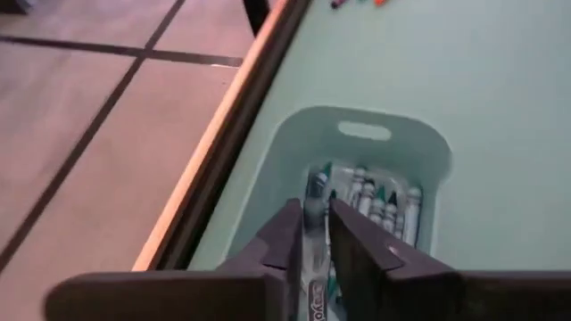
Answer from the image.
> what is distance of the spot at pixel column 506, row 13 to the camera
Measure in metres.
0.251 metres
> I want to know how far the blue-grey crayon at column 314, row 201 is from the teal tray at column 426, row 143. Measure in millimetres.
80 millimetres
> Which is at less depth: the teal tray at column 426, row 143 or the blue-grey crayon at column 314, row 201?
the teal tray
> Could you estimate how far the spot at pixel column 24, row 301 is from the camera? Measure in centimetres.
102.6 centimetres
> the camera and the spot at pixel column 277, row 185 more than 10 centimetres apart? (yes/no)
yes
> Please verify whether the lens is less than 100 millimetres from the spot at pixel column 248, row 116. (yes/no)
no
